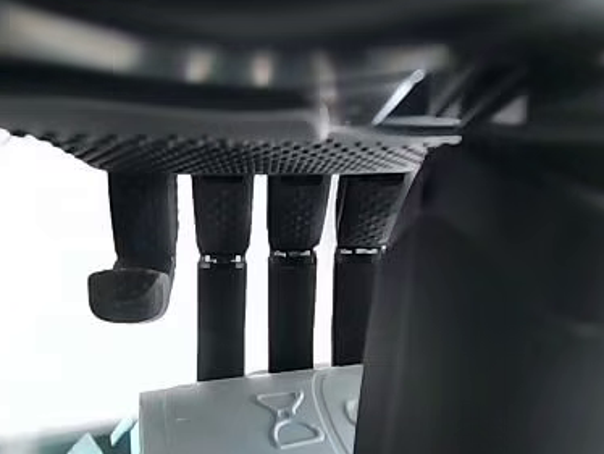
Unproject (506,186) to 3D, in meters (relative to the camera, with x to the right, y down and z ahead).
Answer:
(0.020, -0.004, 0.052)

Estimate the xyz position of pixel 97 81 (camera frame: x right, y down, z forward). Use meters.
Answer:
(-0.022, -0.016, 0.053)

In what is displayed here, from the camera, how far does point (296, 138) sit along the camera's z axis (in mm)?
67

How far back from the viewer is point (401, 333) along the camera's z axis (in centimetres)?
5.8

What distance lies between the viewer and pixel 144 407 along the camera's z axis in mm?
101

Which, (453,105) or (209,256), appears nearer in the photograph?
(453,105)

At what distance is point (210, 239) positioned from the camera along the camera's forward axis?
12.7 centimetres

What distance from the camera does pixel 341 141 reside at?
0.068m

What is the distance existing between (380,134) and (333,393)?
67 mm

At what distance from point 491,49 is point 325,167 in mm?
37

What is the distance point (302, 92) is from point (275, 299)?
0.288 ft

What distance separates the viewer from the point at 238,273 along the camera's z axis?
12.9 centimetres

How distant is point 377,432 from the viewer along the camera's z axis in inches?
2.42

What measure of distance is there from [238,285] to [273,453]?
4.8 cm

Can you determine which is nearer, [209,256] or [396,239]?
[396,239]

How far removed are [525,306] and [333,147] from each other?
34 millimetres

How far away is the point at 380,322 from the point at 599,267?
0.024 metres

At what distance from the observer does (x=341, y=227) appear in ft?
0.433

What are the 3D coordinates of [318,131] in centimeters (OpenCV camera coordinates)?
(0.2, -1.2, 6.4)

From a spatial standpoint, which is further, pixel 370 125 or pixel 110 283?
pixel 110 283

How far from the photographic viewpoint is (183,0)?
1.86 inches
